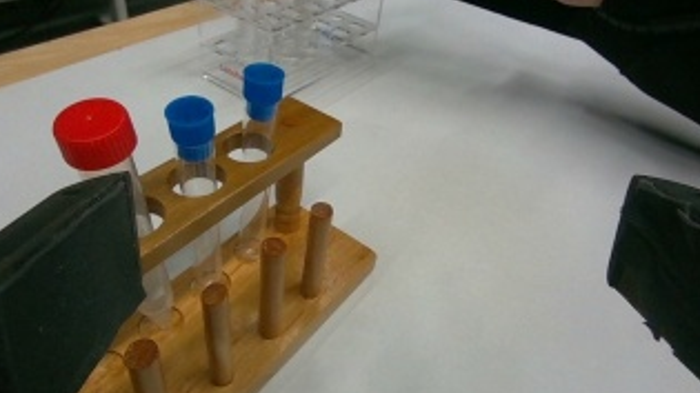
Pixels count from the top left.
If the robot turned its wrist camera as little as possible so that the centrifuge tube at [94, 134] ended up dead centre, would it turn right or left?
left

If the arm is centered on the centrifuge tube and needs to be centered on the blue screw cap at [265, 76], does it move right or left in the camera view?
right

